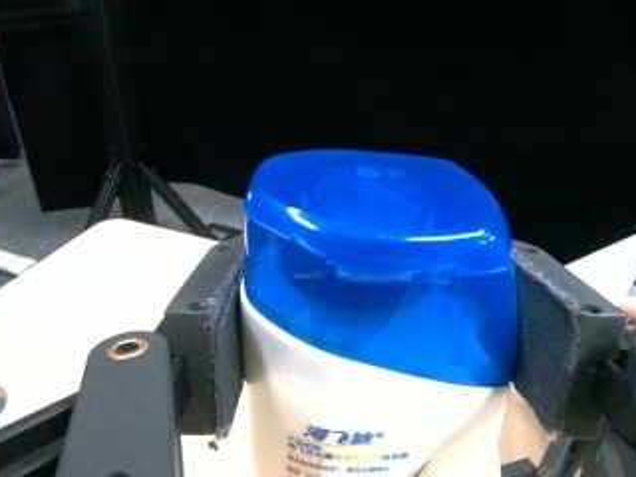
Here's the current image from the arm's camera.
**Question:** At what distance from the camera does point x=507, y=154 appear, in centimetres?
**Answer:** about 95.1 centimeters

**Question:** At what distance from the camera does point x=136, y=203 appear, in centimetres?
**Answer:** about 147.8 centimeters

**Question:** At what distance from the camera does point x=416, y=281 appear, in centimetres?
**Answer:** about 6.8 centimeters

